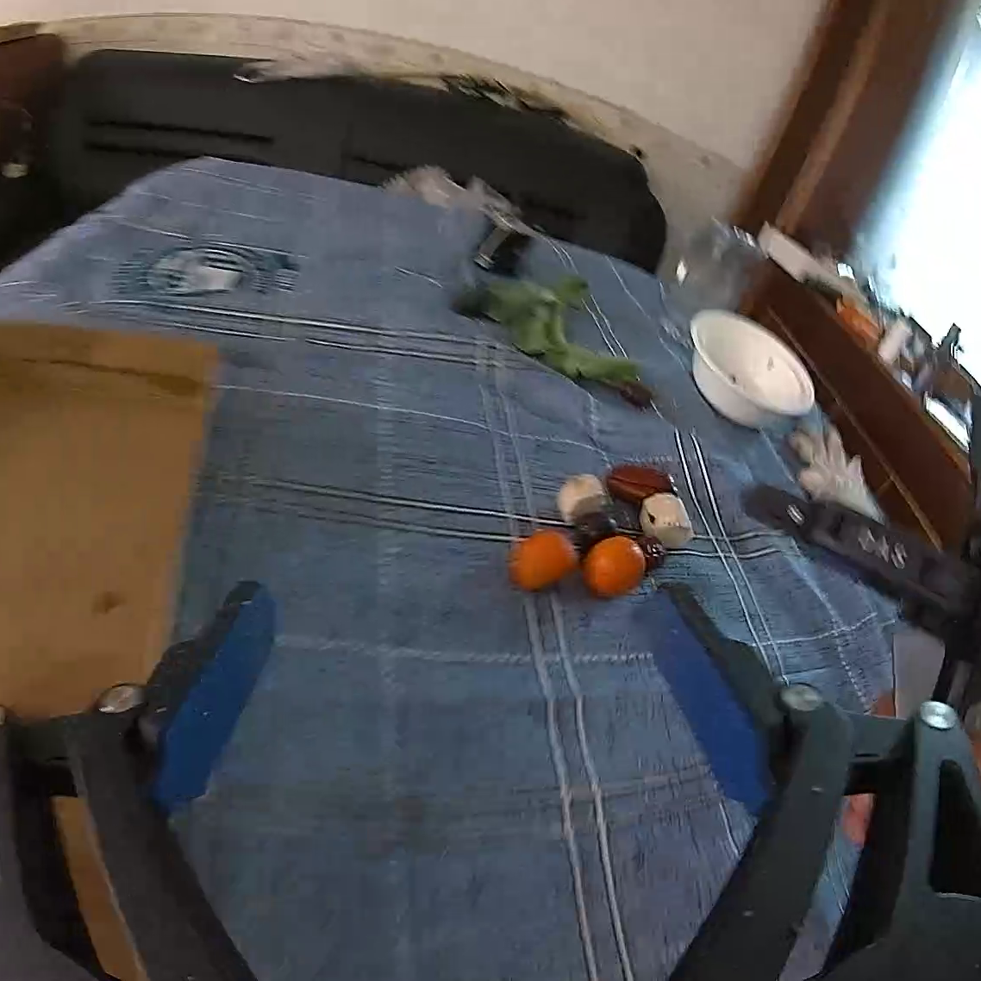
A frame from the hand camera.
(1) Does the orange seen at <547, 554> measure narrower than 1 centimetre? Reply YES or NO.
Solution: NO
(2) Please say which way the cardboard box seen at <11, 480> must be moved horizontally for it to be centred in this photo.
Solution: right
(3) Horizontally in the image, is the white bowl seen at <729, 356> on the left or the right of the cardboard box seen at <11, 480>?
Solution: right
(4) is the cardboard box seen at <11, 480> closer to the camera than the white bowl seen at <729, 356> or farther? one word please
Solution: closer
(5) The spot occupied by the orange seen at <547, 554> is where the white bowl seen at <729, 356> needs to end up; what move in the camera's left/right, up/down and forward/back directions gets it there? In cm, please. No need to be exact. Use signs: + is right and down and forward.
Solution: -25, 15, -27
